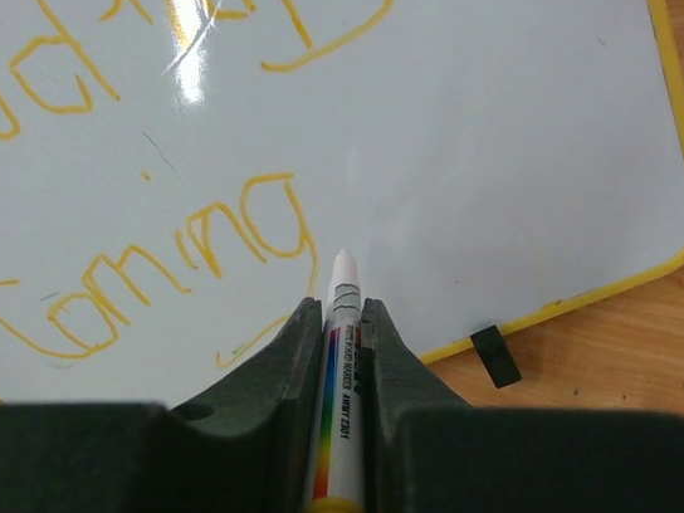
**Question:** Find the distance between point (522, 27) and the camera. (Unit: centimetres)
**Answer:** About 19.0 centimetres from the camera.

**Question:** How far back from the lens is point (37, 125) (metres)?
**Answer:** Approximately 0.214 metres.

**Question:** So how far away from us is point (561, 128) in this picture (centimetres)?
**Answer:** I'd estimate 20.7 centimetres.

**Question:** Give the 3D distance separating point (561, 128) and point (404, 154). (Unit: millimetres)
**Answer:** Around 62 millimetres.

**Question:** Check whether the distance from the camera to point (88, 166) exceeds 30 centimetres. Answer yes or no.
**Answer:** No

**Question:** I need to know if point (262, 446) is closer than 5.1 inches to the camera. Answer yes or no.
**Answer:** Yes

